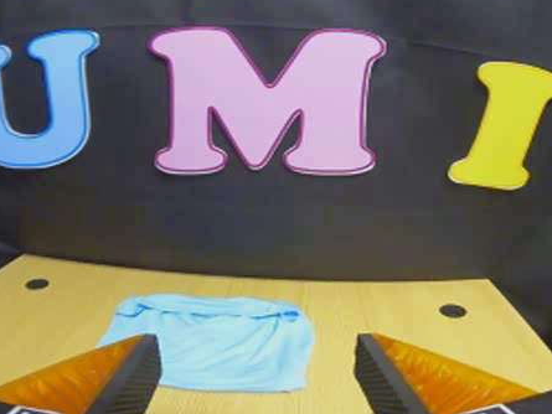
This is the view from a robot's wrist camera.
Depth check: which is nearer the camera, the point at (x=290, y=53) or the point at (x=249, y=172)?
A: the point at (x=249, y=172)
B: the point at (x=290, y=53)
B: the point at (x=290, y=53)
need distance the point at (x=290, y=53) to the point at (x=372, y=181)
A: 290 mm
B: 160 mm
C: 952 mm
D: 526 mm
A: 290 mm
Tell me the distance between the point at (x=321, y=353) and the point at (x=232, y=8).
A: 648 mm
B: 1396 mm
A: 648 mm
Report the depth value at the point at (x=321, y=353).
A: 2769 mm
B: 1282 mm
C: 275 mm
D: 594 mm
D: 594 mm
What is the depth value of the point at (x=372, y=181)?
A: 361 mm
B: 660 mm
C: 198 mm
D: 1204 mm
B: 660 mm
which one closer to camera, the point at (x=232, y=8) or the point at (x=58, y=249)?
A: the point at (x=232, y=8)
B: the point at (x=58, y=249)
A: the point at (x=232, y=8)
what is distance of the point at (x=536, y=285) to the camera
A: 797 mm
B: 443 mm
A: 797 mm
